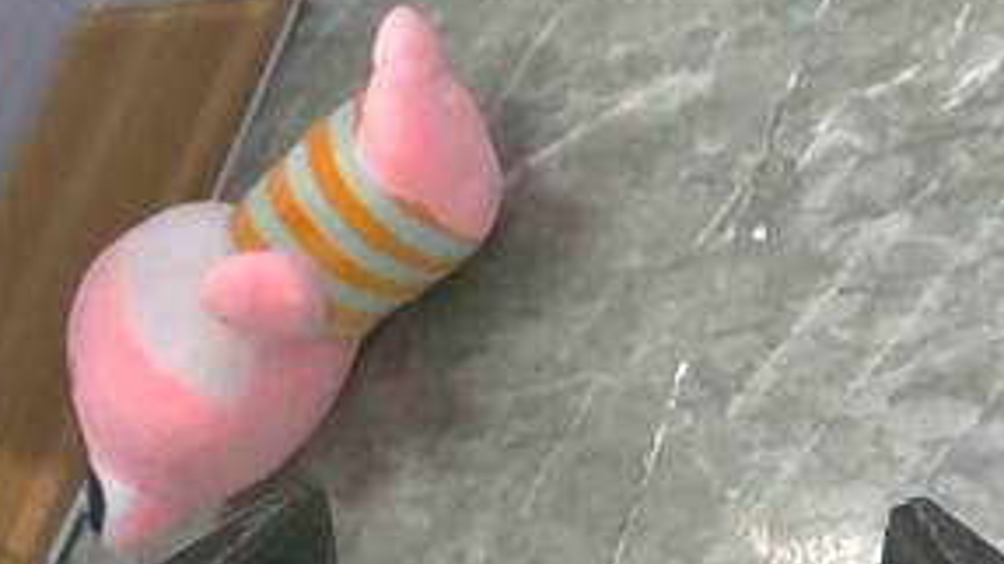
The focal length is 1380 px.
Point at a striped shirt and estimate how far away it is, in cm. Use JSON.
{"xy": [376, 246], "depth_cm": 44.3}
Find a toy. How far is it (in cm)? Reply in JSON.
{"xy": [218, 324], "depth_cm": 44.2}
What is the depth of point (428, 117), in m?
0.43
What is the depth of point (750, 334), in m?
0.41
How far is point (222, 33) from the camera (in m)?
0.65
